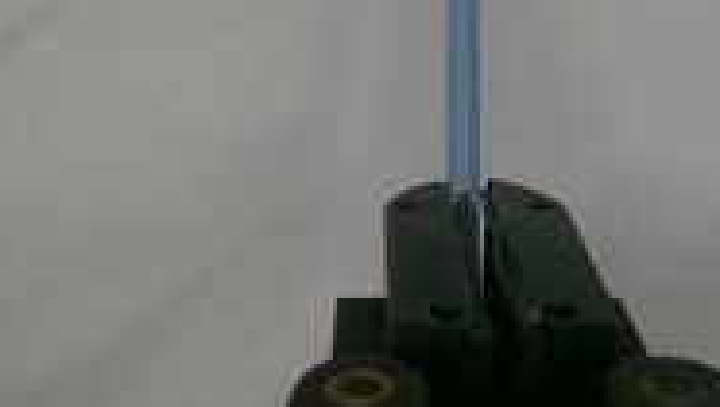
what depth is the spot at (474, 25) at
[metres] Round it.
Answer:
About 0.15 metres from the camera.
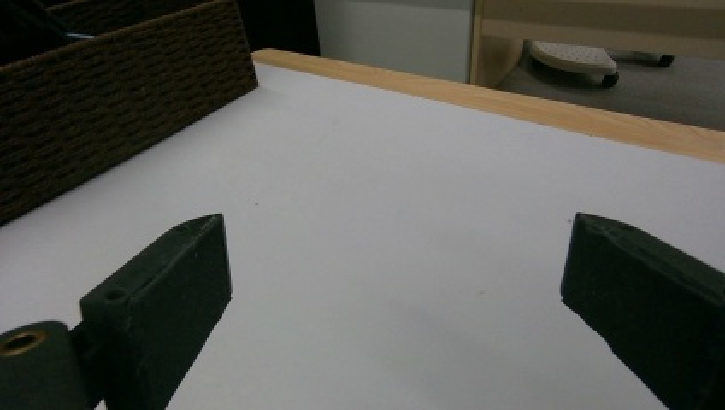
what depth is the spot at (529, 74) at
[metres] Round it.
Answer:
About 1.71 metres from the camera.
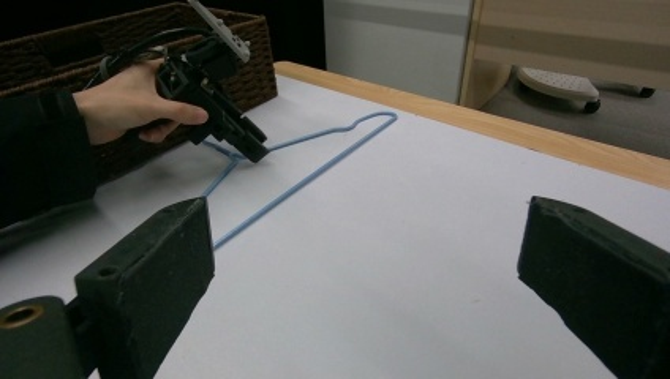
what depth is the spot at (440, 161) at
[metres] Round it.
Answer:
About 0.39 metres from the camera.
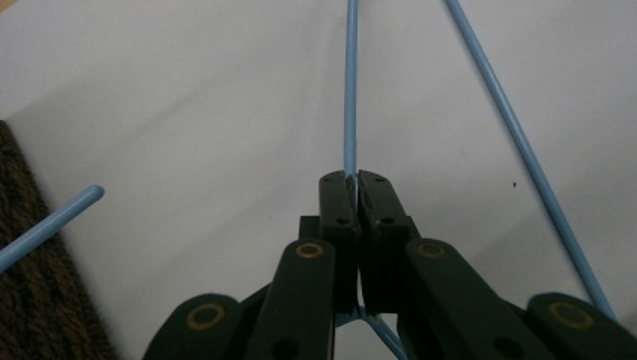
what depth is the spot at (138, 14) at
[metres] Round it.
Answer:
About 0.18 metres from the camera.
